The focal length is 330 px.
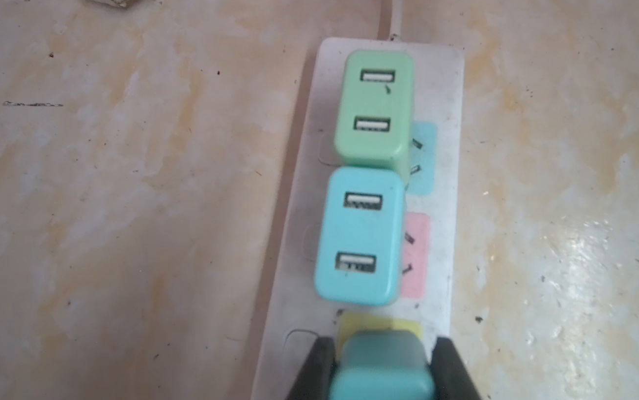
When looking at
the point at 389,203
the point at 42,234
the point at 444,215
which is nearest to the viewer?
the point at 389,203

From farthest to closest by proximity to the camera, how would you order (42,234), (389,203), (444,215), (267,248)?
(42,234), (267,248), (444,215), (389,203)

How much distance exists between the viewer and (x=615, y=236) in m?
0.146

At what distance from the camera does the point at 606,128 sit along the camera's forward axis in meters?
0.156

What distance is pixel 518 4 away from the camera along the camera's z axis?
183mm

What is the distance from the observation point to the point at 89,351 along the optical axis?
20.2 cm

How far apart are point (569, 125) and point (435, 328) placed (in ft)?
0.426

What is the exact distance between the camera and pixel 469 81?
18.1 cm

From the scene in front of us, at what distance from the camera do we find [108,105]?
9.29 inches

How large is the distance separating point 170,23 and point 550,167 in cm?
25.8

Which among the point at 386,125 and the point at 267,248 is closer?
the point at 386,125

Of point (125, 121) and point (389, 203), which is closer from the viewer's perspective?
point (389, 203)

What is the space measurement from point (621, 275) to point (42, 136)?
34.1 centimetres

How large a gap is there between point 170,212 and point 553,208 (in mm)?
211

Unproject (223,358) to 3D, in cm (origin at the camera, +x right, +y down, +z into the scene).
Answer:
(-4.5, 7.3, 18.4)

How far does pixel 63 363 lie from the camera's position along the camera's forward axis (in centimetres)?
20.4

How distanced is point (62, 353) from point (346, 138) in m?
0.191

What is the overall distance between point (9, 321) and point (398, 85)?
0.236 m

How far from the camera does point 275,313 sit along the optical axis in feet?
0.495

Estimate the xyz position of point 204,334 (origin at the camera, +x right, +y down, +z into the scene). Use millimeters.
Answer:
(-56, 63, 189)

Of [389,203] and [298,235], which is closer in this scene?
[389,203]

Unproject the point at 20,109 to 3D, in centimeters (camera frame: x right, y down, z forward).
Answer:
(-18.8, -5.7, 25.1)

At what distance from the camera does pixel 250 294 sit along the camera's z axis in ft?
0.614
